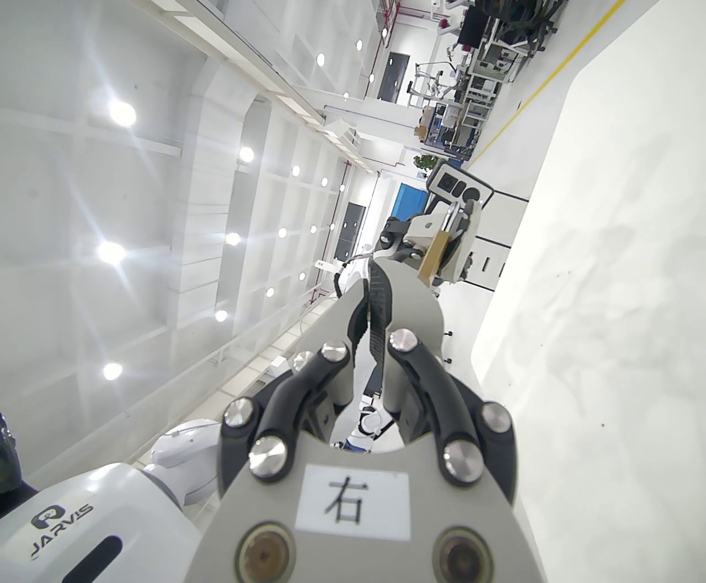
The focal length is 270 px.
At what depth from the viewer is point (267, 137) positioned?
4287mm

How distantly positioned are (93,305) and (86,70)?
2.32 metres

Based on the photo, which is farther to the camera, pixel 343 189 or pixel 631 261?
pixel 343 189

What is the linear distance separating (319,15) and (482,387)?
5939mm

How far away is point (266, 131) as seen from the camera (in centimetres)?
411.2

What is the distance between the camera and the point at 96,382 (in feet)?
9.68

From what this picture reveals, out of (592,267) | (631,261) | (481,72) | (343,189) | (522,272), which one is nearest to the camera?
(631,261)

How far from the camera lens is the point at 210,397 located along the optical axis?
190.29 inches

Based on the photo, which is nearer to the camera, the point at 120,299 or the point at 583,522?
the point at 583,522

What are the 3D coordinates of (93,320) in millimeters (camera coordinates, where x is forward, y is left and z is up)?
(2793, 2899, -557)

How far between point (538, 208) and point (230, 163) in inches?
161.68

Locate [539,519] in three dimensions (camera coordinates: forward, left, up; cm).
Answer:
(22.8, -18.7, -24.4)

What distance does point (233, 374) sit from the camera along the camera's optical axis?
17.479ft

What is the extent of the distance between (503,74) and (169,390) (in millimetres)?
7539

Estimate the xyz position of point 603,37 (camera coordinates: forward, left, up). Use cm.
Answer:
(164.4, -182.9, 167.8)

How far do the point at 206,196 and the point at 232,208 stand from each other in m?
0.70

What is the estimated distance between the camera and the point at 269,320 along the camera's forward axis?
5918 mm

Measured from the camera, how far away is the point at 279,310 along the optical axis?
617.6 centimetres

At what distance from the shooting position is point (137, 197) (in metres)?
2.87

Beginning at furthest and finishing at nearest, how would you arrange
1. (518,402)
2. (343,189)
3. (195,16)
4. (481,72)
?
(343,189) → (481,72) → (195,16) → (518,402)

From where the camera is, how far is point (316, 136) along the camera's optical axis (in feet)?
18.03

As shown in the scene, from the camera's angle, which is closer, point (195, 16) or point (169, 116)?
point (195, 16)

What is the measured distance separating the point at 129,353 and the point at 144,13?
3.81 m
